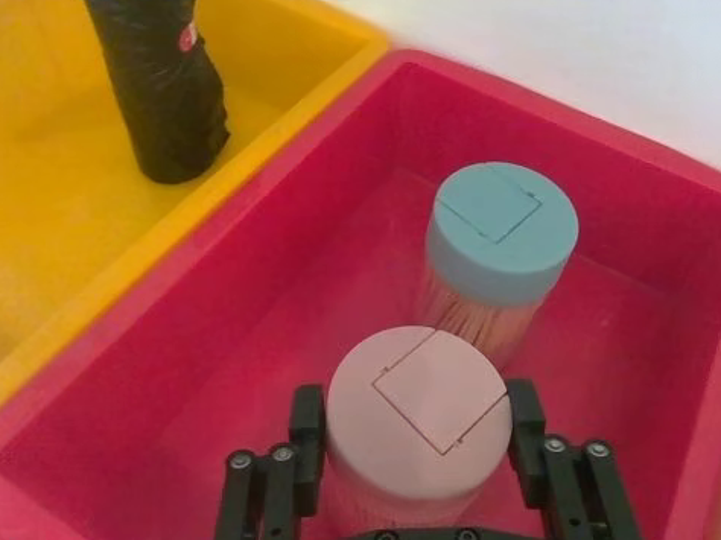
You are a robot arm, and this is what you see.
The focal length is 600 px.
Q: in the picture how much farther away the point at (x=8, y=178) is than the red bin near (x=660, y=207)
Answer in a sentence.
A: It's 0.057 m deeper.
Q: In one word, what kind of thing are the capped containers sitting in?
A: Bin
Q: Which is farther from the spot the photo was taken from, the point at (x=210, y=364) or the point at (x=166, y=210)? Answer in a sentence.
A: It's the point at (x=166, y=210).
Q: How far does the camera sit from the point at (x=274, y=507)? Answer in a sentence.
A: It's 0.129 m away.
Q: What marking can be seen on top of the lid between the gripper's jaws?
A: It has thin dark lines forming part of a square outline.
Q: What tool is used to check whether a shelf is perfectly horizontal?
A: A spirit level
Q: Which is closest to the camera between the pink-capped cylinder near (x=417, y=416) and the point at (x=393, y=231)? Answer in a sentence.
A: The pink-capped cylinder near (x=417, y=416) is closer.
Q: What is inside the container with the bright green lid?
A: There is no bright green lid here; the container farther from the gripper has a pale blue one, and thin sticks seem to be inside it.
